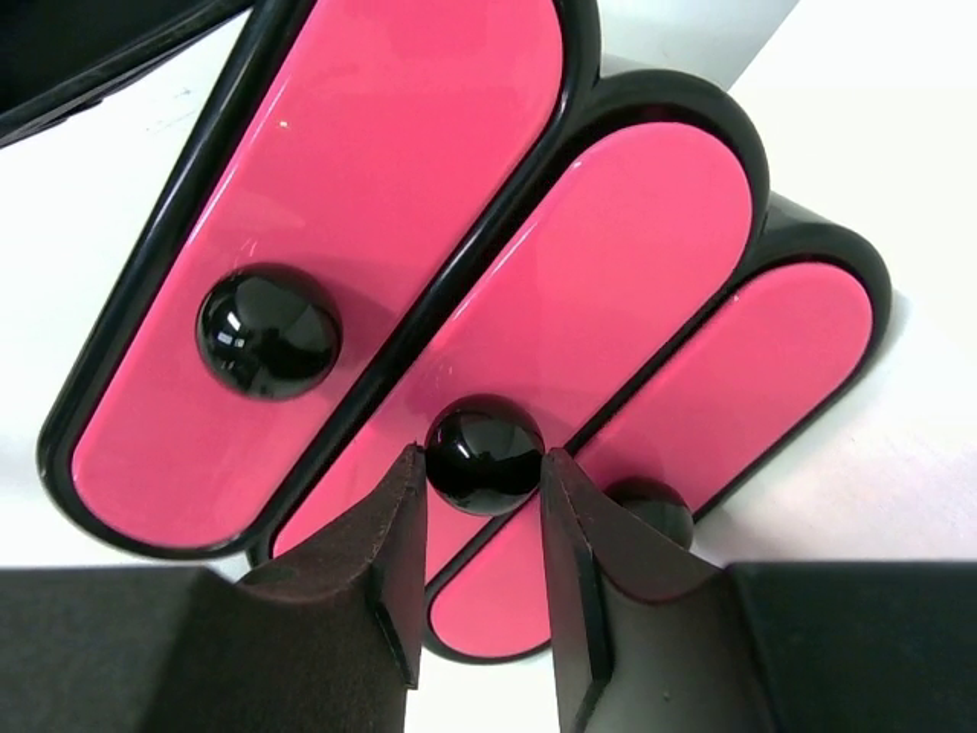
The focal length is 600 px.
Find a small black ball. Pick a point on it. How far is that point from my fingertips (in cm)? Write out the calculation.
Where the fingertips would meet: at (488, 461), depth ≈ 14.9 cm
Small black ball: at (483, 451), depth ≈ 14.2 cm
Forward = object depth - fingertip depth = 14.2 - 14.9 = -0.7 cm
Right of the fingertips ≈ -0.1 cm
Down from the fingertips ≈ -0.3 cm
Straight-line distance = √(forward² + right² + down²) = √((-0.7)² + (-0.1)² + (-0.3)²) = 0.8 cm
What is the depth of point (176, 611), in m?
0.033
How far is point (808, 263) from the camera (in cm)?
15.6
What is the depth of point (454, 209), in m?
0.135
